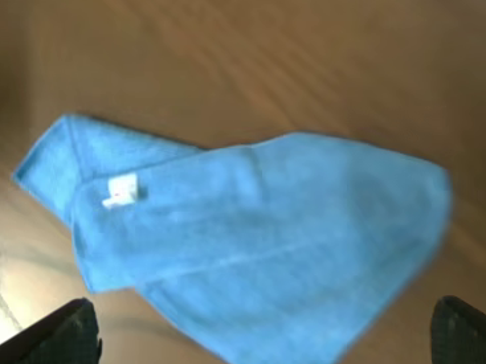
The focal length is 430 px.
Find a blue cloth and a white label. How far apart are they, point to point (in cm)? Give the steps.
Blue cloth: at (276, 236), depth ~ 35.0 cm
White label: at (122, 183), depth ~ 34.5 cm
Gap in the image plane ~ 13.1 cm
Depth gap = 35.0 - 34.5 = 0.5 cm
Total distance = sqrt(gap in the image plane**2 + depth gap**2) = sqrt(13.1**2 + 0.5**2) = 13.1 cm
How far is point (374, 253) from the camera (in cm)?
35.9
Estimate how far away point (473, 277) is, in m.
0.37
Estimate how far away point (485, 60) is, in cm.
40.6
